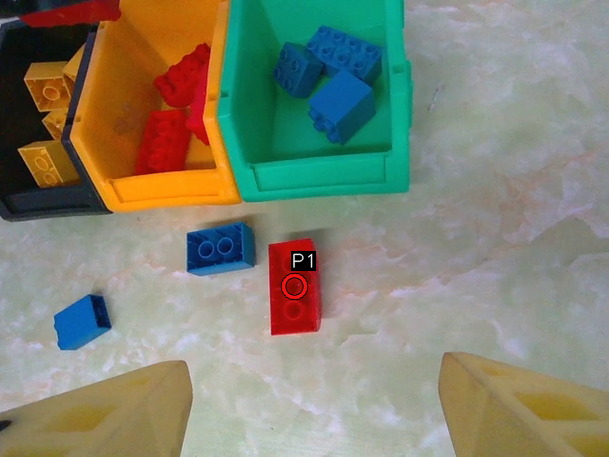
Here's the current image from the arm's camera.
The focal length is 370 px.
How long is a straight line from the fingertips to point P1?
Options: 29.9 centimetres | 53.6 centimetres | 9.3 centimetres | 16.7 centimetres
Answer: 16.7 centimetres
